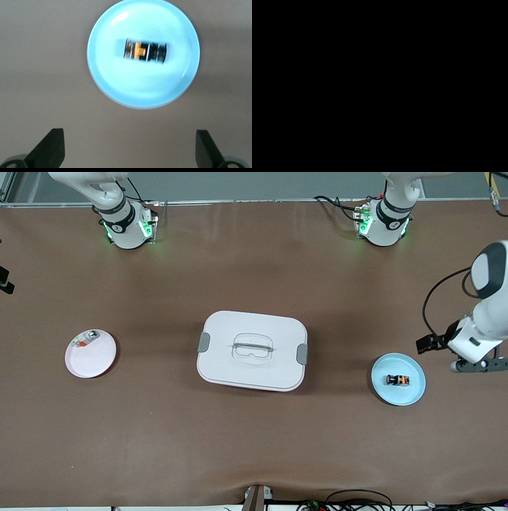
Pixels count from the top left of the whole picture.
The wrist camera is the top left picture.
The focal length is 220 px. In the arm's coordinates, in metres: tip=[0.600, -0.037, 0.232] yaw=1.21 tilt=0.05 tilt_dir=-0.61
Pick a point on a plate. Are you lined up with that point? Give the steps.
Plate: at (113, 84)
Spot straight below the gripper: (139, 74)
Offset right in the picture ≈ -0.046 m
Offset up in the picture ≈ -0.015 m
Picture right, in the arm's axes = (cos(yaw), sin(yaw)) = (cos(1.21), sin(1.21)) = (0.353, 0.936)
Picture up, in the arm's axes = (-sin(yaw), cos(yaw)) = (-0.936, 0.353)
Move = offset right × picture right + offset up × picture up = -0.046 × (0.353, 0.936) + (-0.015) × (-0.936, 0.353) = (-0.002, -0.048) m
Goal = tip + move = (0.600, -0.037) + (-0.002, -0.048) = (0.598, -0.085) m
Distance to move = √((-0.002)² + (-0.048)²) = 0.048 m
Lined up (within 0.02 m)? 0.048 ≥ 0.02, so no
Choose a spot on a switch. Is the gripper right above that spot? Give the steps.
Switch: at (145, 51)
Spot straight below the gripper: (139, 74)
Offset right in the picture ≈ 0.011 m
Offset up in the picture ≈ 0.045 m
Picture right, in the arm's axes = (cos(yaw), sin(yaw)) = (cos(1.21), sin(1.21)) = (0.353, 0.936)
Picture up, in the arm's axes = (-sin(yaw), cos(yaw)) = (-0.936, 0.353)
Move = offset right × picture right + offset up × picture up = 0.011 × (0.353, 0.936) + 0.045 × (-0.936, 0.353) = (-0.038, 0.026) m
Goal = tip + move = (0.600, -0.037) + (-0.038, 0.026) = (0.562, -0.011) m
Distance to move = √((-0.038)² + 0.026²) = 0.046 m
Lined up (within 0.02 m)? 0.046 ≥ 0.02, so no
